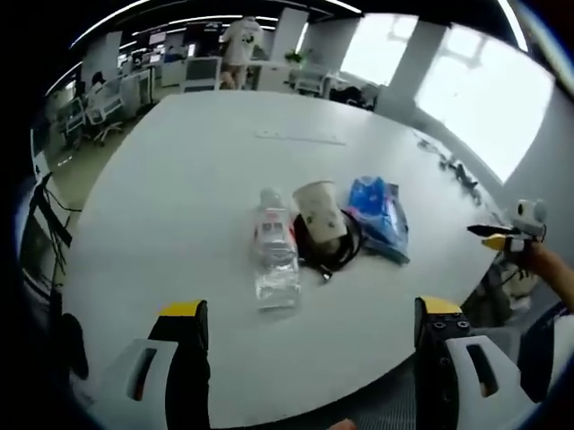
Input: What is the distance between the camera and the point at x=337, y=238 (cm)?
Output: Approximately 29.9 cm.
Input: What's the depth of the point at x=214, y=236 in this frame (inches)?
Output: That's 10.3 in.
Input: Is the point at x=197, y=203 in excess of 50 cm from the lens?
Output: No
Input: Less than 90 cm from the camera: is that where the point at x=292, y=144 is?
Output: Yes
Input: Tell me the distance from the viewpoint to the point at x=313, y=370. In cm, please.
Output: Looks like 17.8 cm.
